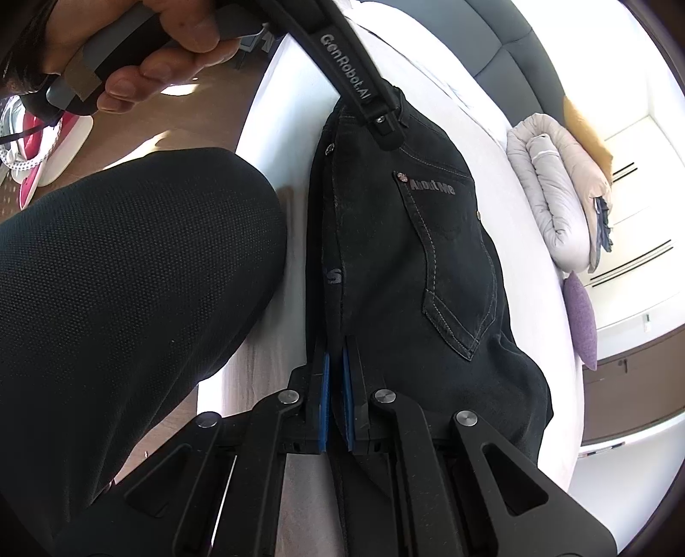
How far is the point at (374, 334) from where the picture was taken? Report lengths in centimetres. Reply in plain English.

Depth: 13.1 cm.

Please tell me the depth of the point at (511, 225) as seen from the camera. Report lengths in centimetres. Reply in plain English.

The camera is 57.0 cm from the point at (511, 225).

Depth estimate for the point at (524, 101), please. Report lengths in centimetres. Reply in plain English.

Estimated at 106.4 cm.

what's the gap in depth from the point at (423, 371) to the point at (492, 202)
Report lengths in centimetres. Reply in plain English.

40.9 cm behind.

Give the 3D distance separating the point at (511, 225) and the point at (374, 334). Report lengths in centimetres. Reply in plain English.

Estimated: 63.5 cm.

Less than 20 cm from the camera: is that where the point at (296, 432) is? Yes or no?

Yes

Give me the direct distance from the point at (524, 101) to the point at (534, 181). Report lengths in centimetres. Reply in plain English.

Looks like 76.2 cm.

